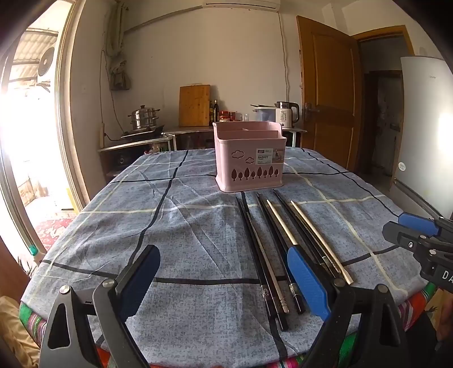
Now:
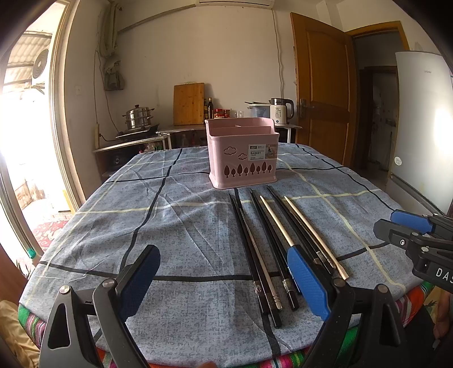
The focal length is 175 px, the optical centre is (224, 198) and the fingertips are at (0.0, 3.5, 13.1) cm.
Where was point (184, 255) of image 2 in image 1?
[192, 258]
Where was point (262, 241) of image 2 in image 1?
[269, 245]
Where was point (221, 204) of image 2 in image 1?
[228, 207]
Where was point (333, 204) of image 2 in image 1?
[339, 209]
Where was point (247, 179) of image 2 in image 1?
[253, 183]
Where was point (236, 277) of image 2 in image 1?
[244, 280]
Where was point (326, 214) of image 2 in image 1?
[332, 219]
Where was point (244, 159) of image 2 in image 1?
[251, 163]
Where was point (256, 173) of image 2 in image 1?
[262, 177]
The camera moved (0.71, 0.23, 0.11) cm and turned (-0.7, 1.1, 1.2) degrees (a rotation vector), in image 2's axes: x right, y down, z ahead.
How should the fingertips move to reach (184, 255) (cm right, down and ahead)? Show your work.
Match in image 1: (192, 258)
Lens distortion: small
With the camera's turn undone = (192, 258) rotated by (0.7, -1.1, -1.2) degrees = (190, 257)
Disparity in x = 190 - 184 = 6 px, too small to triangulate
Estimated depth ≈ 20.5 cm
Right of the camera ≈ -4.9 cm
Down from the camera ≈ 7.1 cm
From the fingertips = (right, down, depth) - fingertips = (-4.9, 7.1, 20.5) - (0.0, 3.5, 13.1) = (-4.9, 3.6, 7.4) cm
Would the fingertips close on that exact spot? no
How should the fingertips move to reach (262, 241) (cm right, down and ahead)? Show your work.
Match in image 1: (269, 245)
Lens distortion: small
With the camera's turn undone = (269, 245) rotated by (0.7, -1.1, -1.2) degrees = (266, 242)
Disparity in x = 266 - 262 = 4 px, too small to triangulate
Estimated depth ≈ 22.5 cm
Right of the camera ≈ 5.1 cm
Down from the camera ≈ 5.8 cm
From the fingertips = (right, down, depth) - fingertips = (5.1, 5.8, 22.5) - (0.0, 3.5, 13.1) = (5.1, 2.3, 9.4) cm
Would the fingertips close on that exact spot? no
